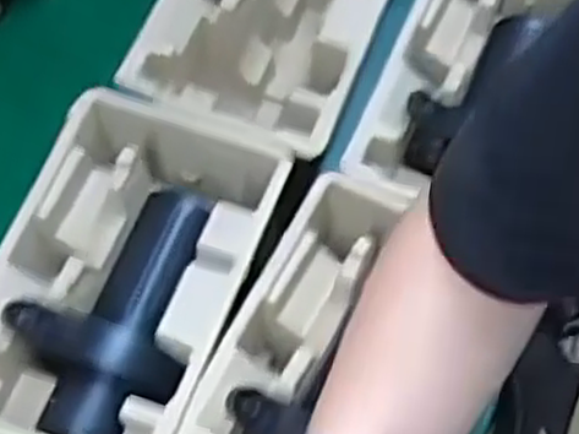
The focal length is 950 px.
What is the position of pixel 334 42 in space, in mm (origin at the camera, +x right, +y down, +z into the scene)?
(31, -117, 645)

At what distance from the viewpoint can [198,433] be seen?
20.58 inches

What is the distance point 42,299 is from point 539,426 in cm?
29.6

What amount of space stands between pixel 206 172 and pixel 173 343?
159 millimetres

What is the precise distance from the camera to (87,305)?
0.606 metres

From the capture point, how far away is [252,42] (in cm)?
69.9

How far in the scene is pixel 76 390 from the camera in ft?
1.878

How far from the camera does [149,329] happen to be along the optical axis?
55.5 cm

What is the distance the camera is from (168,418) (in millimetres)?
523

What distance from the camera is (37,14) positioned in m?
0.792

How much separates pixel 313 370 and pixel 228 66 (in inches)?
9.58

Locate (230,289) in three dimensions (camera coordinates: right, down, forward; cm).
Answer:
(-3.4, 4.3, 55.1)

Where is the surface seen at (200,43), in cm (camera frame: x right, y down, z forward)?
(-6.1, -11.9, 66.2)

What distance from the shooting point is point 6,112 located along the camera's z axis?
79.0 centimetres

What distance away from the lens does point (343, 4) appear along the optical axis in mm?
646

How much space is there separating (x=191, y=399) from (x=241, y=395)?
31 mm

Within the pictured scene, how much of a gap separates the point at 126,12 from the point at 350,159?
0.339 m
